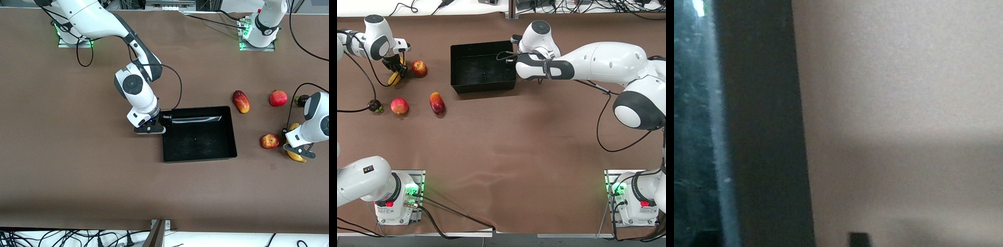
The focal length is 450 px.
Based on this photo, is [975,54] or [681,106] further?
[681,106]

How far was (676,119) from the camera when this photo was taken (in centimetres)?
23.0

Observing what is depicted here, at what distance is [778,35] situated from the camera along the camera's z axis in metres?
0.185

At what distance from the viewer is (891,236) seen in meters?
0.214

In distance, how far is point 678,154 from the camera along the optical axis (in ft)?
0.760

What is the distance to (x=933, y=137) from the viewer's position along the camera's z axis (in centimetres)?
20.6

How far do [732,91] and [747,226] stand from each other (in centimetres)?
3.9

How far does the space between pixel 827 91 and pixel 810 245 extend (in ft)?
0.236

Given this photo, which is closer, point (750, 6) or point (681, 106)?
point (750, 6)

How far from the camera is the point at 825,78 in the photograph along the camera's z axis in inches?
8.45

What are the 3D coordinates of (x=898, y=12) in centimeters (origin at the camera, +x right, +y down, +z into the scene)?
(2.7, -5.1, 20.4)

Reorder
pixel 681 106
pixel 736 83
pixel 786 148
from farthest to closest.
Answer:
pixel 681 106, pixel 786 148, pixel 736 83

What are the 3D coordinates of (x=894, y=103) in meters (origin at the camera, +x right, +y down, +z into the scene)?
(0.025, -0.010, 0.209)

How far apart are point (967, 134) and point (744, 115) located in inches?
4.30

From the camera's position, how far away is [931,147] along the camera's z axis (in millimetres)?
207

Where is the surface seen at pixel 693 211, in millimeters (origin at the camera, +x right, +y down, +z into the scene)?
(-76, 45, 233)

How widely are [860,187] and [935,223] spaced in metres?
0.037

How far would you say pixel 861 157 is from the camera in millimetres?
214

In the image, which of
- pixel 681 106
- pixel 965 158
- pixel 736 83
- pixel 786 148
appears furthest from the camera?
pixel 681 106

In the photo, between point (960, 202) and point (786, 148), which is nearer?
point (786, 148)

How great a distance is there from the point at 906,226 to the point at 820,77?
8.0 cm

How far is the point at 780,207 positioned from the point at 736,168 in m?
0.047

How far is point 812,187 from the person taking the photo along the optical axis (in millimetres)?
222
